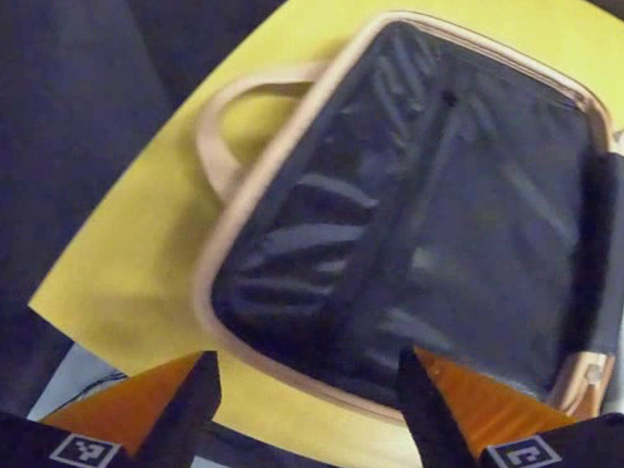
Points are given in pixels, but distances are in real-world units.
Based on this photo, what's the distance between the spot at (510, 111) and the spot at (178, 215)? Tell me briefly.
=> Looks like 11.0 inches.
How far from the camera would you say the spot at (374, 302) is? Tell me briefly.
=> About 9.0 inches from the camera.
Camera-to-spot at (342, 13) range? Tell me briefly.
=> Roughly 15.7 inches from the viewpoint.
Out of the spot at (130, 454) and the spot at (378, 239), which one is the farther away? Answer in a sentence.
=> The spot at (378, 239) is more distant.
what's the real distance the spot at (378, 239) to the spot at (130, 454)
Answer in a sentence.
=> I get 7.7 inches.
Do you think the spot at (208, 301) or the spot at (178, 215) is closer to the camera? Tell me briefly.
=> Closer: the spot at (208, 301)
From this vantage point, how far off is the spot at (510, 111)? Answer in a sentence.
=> That's 11.2 inches.
